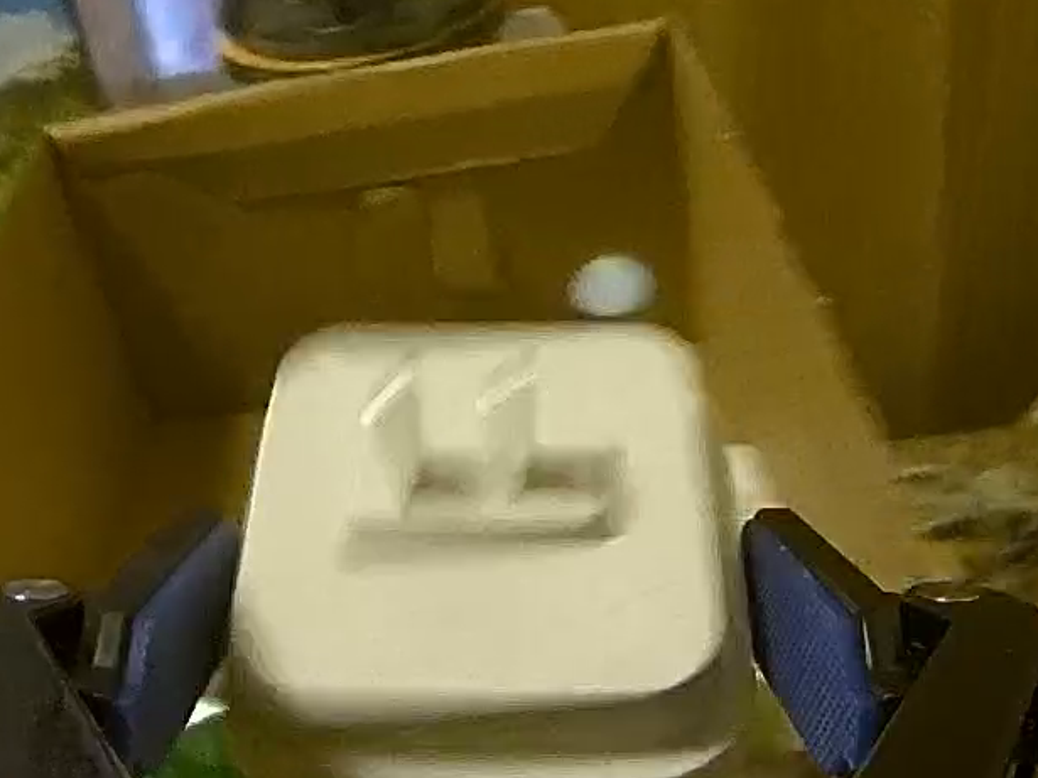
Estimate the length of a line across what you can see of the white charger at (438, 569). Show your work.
Physical span ~ 5.0 cm
Edges: (239, 575), (738, 561)
Apparent span = sqrt((738 - 239)**2 + (575 - 561)**2) = 499 px
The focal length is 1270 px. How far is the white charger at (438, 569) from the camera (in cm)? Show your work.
Depth = focal length * physical span / apparent span = 1270 * 5.0 / 499 = 12.7 cm
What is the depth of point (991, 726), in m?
0.071
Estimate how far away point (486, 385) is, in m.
0.136
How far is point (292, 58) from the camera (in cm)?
51.4
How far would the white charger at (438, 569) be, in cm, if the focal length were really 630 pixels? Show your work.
Depth = focal length * physical span / apparent span = 630 * 5.0 / 499 = 6.3 cm
